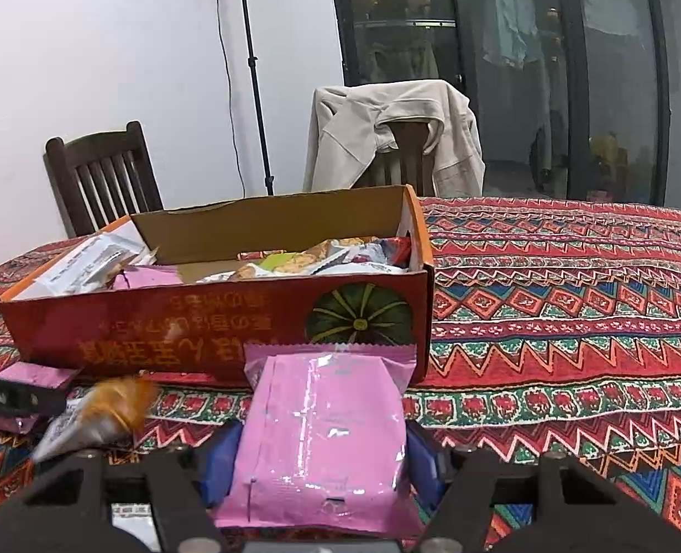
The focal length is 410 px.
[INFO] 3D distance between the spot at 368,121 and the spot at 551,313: 41.2 in
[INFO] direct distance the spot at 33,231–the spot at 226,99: 46.6 in
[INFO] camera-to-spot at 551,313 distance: 11.3 in
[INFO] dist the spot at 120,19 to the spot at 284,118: 35.1 in
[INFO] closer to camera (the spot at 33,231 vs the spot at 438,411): the spot at 438,411
